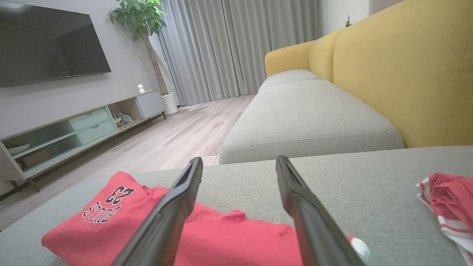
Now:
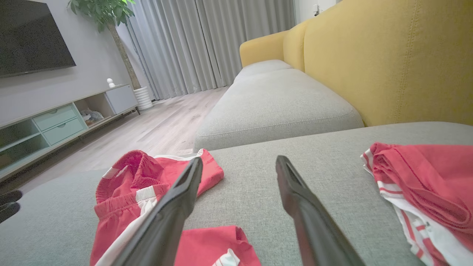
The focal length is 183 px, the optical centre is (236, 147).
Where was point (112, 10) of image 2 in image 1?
[146, 21]
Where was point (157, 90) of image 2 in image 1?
[183, 96]
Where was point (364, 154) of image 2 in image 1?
[421, 183]
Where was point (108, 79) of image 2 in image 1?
[139, 85]
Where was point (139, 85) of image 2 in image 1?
[167, 92]
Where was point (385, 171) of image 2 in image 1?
[448, 206]
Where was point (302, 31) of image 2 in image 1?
[331, 42]
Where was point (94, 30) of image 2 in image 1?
[129, 39]
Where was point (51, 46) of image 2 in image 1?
[90, 53]
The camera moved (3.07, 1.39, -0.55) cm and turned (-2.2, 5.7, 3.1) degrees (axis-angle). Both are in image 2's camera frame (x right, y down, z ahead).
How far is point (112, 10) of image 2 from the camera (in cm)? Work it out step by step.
Same point in image 1: (146, 21)
Lens distortion: too large to triangulate
Estimated depth ≈ 248.7 cm
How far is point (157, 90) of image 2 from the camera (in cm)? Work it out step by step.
Same point in image 1: (183, 96)
Lens distortion: small
With the camera's turn undone = (183, 96) rotated by (2.2, -5.7, -3.1) degrees = (159, 90)
Shift in x = 159 - 157 = 2 px, too small to triangulate
Estimated depth ≈ 368.9 cm
